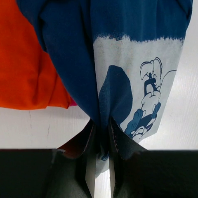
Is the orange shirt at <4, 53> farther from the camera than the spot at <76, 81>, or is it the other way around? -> the orange shirt at <4, 53>
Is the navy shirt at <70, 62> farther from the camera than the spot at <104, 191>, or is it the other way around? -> the spot at <104, 191>
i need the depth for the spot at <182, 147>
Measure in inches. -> approximately 11.7 inches
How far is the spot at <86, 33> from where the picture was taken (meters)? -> approximately 0.128 meters
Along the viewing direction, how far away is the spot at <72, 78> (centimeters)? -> approximately 12.7 centimeters
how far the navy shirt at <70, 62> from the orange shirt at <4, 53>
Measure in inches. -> approximately 4.8 inches
